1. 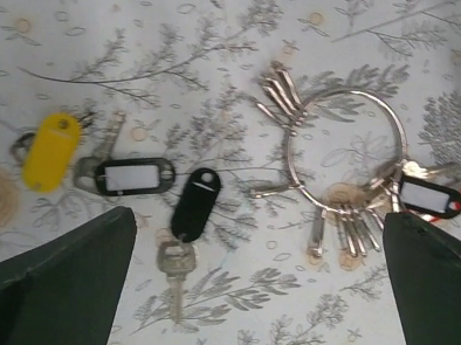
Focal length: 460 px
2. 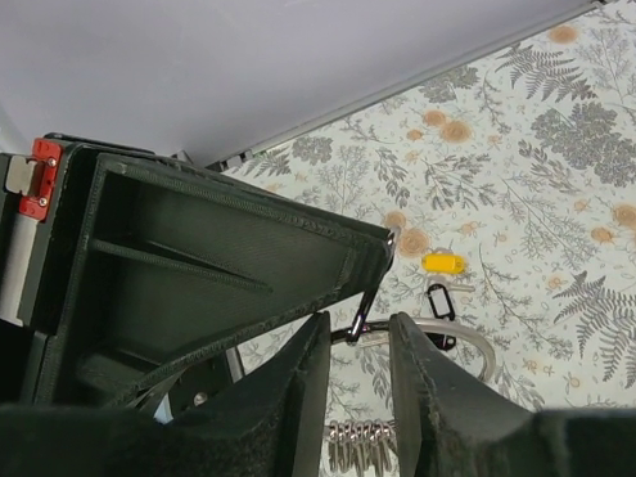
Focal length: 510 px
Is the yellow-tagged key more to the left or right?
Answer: right
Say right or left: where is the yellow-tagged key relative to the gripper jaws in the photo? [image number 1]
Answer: left
